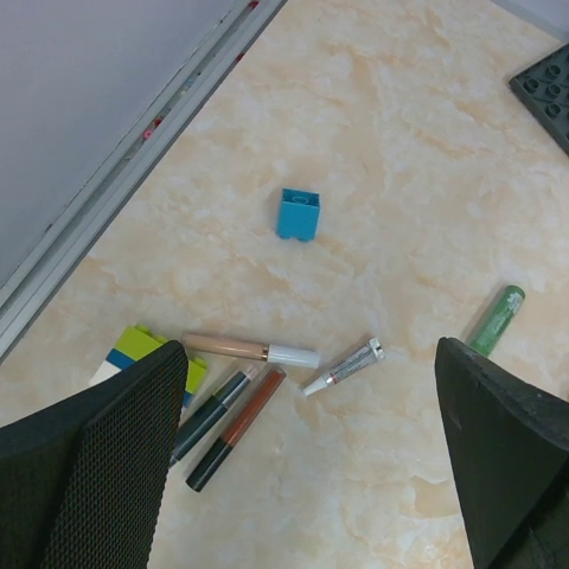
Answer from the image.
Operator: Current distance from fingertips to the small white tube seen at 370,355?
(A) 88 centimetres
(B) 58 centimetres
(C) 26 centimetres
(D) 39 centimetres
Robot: (C)
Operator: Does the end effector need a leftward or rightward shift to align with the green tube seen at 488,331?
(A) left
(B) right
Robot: (B)
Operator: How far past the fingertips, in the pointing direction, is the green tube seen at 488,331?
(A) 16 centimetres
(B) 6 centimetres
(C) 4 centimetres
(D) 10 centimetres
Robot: (A)
